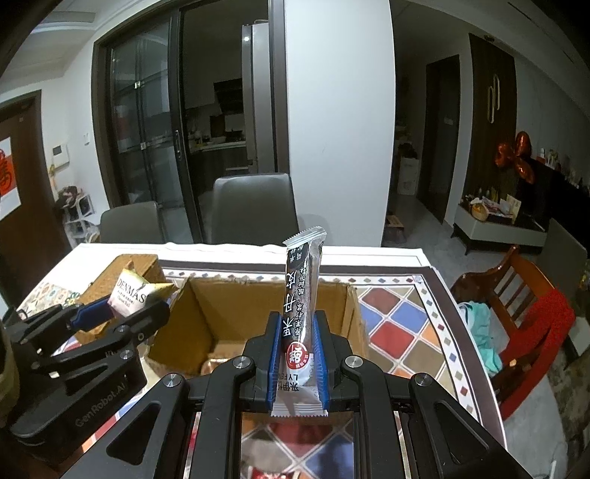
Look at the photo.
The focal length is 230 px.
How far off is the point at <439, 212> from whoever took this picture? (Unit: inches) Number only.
99.0
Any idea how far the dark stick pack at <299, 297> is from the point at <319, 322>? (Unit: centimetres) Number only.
1.8
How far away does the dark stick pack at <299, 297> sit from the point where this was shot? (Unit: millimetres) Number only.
116
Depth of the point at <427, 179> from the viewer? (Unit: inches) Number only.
113.2
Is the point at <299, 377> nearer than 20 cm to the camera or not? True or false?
True.
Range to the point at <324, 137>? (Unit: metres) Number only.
1.185
